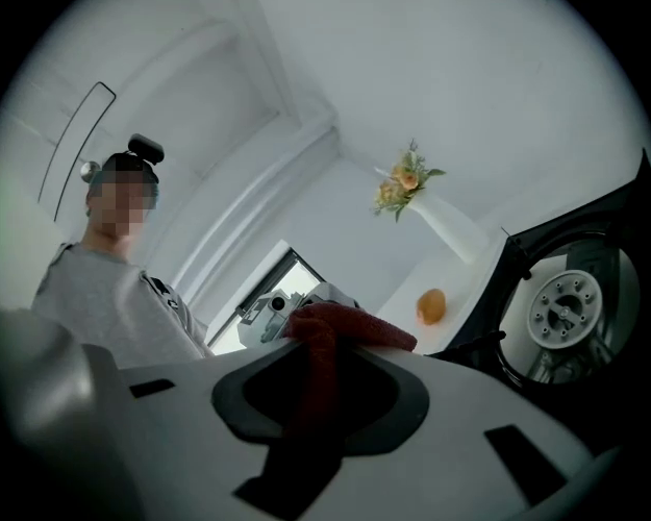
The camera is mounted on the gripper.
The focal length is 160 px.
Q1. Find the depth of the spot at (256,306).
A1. About 8.9 in from the camera.

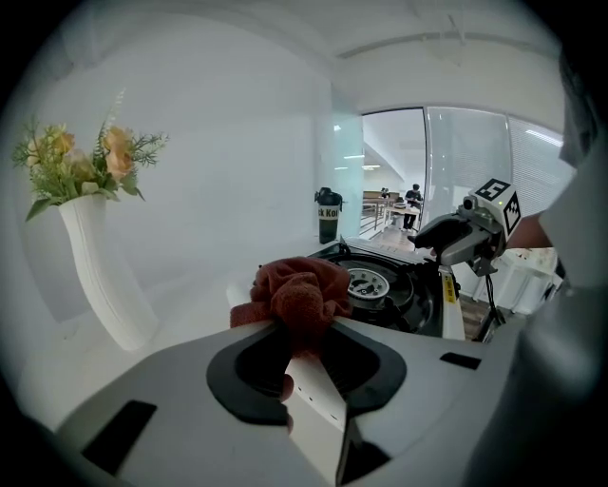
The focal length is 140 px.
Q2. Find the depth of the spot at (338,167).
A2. About 57.9 in from the camera.

